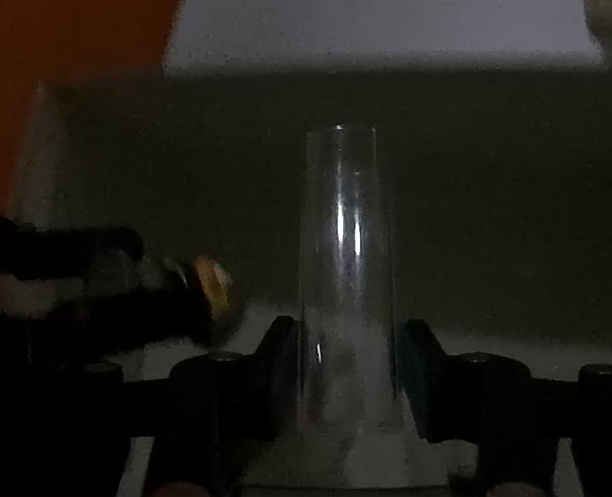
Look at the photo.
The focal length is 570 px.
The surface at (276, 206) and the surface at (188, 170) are 6 cm apart.
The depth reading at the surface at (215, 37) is 35 cm.
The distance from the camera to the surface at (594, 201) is 24 cm.
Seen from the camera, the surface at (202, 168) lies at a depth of 32 cm.
